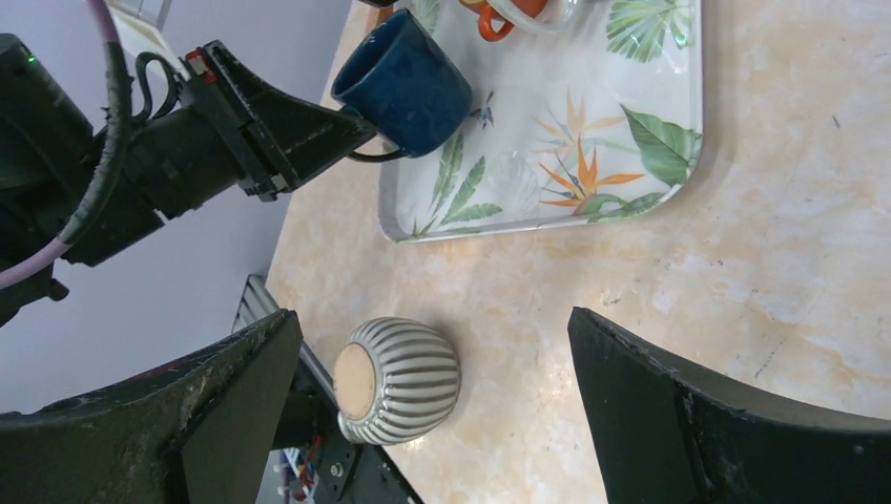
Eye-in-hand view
Let's figure out how wide the grey striped mug is. Tell me briefly. -> Approximately 102 millimetres.
Tell me the distance between the camera and the grey striped mug. Answer in a sentence. -> I'd estimate 333 millimetres.
